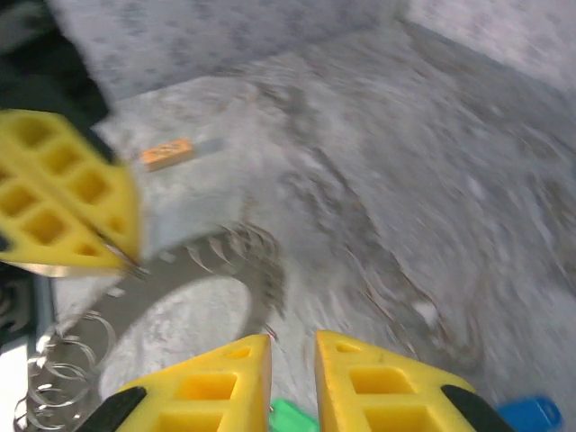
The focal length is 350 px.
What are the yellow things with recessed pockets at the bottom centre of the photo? They are the fingers of the gripper.
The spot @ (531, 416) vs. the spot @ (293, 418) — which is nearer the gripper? The spot @ (293, 418)
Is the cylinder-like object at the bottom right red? No, the object at the bottom right is blue.
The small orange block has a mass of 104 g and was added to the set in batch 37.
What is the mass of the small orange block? The small orange block has a mass of 104 g.
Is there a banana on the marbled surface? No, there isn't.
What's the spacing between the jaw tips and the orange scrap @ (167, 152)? 40.5 centimeters
